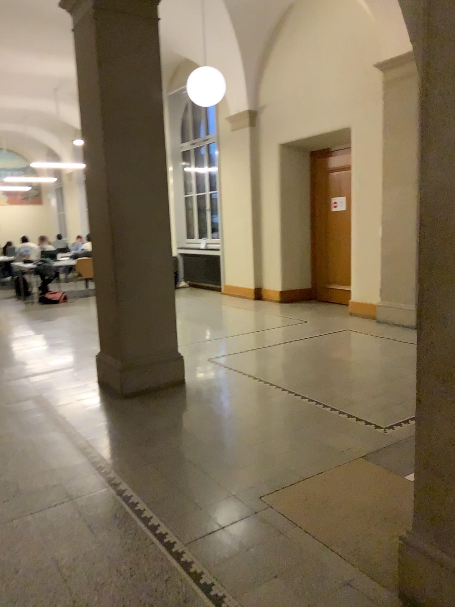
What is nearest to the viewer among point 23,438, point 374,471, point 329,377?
point 374,471

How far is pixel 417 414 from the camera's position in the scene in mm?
1747

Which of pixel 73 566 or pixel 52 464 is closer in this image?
pixel 73 566

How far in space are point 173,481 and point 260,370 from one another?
6.94ft

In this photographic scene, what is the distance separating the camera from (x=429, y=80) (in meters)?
1.59

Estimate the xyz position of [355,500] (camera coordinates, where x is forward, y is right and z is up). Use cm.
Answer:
(252, 65, -102)

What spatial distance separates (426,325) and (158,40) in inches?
138

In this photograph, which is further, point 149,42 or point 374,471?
point 149,42

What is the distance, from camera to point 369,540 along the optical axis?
7.23 ft

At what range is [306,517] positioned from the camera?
240cm

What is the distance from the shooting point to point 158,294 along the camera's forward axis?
434cm

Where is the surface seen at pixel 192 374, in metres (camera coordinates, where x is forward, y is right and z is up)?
(4.77, -0.33, -0.74)

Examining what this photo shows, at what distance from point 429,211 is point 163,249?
9.79 ft

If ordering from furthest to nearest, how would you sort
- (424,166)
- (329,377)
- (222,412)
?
(329,377) > (222,412) > (424,166)

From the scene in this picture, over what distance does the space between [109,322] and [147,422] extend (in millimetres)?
937

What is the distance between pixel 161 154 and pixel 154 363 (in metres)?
1.76

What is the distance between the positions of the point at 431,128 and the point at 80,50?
3.43m

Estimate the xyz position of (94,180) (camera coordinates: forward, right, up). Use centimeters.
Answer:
(418, -110, 97)

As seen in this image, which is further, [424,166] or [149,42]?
[149,42]

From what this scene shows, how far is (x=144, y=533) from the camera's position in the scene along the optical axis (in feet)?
7.64

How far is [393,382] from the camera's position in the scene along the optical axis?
4.20m

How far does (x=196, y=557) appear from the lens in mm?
2145

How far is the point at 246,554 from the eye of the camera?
2146 millimetres
